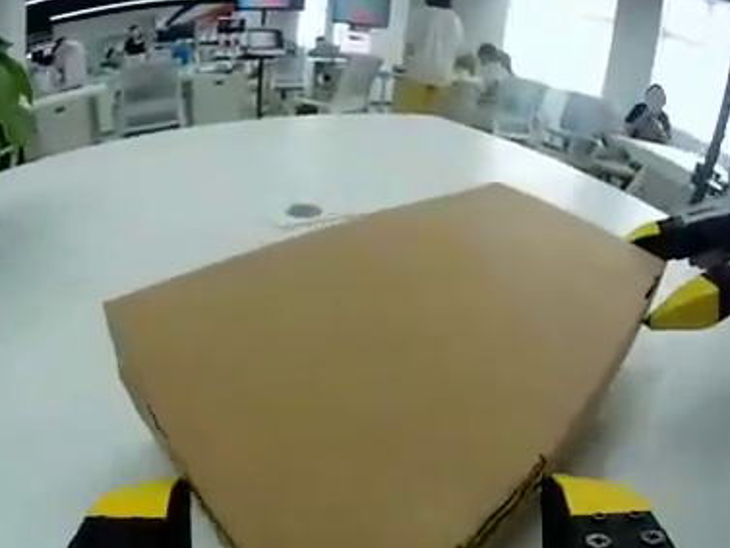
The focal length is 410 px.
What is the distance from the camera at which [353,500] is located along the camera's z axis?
0.282ft

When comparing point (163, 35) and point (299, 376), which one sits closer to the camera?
point (299, 376)

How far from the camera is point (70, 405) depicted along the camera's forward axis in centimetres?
19.8

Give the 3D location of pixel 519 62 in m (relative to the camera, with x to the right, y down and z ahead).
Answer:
(2.042, -2.856, 4.675)

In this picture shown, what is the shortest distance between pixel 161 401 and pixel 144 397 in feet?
0.04

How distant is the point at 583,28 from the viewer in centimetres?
387.9

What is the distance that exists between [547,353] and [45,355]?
31.8 centimetres

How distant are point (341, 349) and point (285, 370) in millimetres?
20

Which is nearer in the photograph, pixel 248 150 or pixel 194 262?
pixel 194 262

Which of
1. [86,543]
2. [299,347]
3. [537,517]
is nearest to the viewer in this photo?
[86,543]

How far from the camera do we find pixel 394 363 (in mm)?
126

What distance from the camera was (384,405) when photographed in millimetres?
112

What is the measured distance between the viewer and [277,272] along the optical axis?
16.1cm

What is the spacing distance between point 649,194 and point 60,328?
2499mm

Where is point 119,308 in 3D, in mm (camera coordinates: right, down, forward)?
(-94, 12, 136)

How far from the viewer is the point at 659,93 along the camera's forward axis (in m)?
2.90

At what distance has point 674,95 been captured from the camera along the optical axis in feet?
10.65

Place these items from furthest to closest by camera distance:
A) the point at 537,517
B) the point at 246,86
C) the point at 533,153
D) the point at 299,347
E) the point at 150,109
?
1. the point at 246,86
2. the point at 150,109
3. the point at 533,153
4. the point at 537,517
5. the point at 299,347

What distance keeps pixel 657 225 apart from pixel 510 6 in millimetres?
5958

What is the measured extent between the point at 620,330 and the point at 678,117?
4.87m

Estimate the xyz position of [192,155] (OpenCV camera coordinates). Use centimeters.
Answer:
(-30.2, -21.1, 65.5)

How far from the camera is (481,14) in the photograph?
490.2 cm

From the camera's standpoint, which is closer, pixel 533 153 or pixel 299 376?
pixel 299 376
